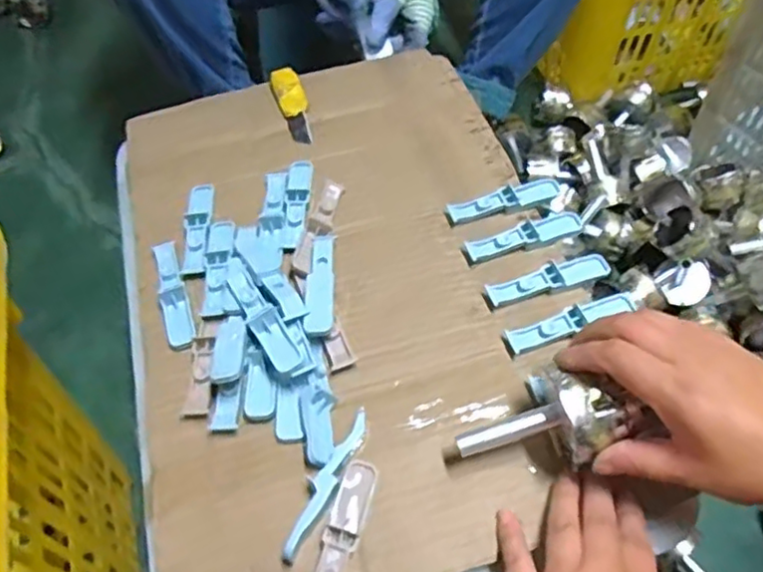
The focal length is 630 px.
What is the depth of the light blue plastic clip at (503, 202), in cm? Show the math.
Opposite edges: (445, 213), (561, 186)
True size across the line of sight ≈ 10.1 cm
Size in pixels = √((561 - 445)² + (213 - 186)²) = 119 px
Depth = focal length · true size / size in pixels = 630 · 10.1 / 119 = 53.5 cm
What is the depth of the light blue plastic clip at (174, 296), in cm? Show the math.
Opposite edges: (160, 244), (184, 349)
True size across the line of sight ≈ 8.3 cm
Size in pixels = √((184 - 160)² + (349 - 244)²) = 108 px
Depth = focal length · true size / size in pixels = 630 · 8.3 / 108 = 48.4 cm
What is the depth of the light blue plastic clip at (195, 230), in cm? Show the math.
Opposite edges: (203, 184), (189, 275)
True size across the line of sight ≈ 7.7 cm
Size in pixels = √((203 - 189)² + (275 - 184)²) = 92 px
Depth = focal length · true size / size in pixels = 630 · 7.7 / 92 = 52.7 cm
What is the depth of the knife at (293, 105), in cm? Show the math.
Opposite edges: (279, 69), (309, 144)
True size across the line of sight ≈ 7.9 cm
Size in pixels = √((309 - 279)² + (144 - 69)²) = 81 px
Depth = focal length · true size / size in pixels = 630 · 7.9 / 81 = 61.4 cm
